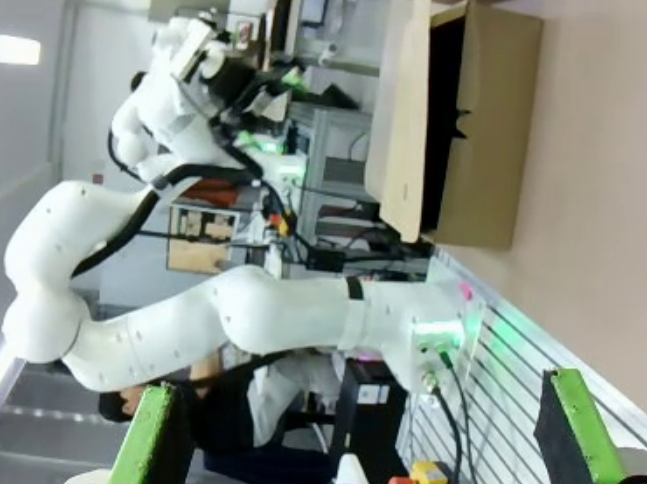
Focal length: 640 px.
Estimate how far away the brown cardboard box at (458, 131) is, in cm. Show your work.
Real size ≈ 24.5 cm
Edge pixels: (444, 241), (476, 4)
Size in the image = √((476 - 444)² + (241 - 4)²) = 239 px
Distance = focal length × real size / size in the image = 640 × 24.5 / 239 = 65.6 cm
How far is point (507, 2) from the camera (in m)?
0.671
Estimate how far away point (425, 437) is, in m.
1.107
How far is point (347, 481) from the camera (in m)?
1.166
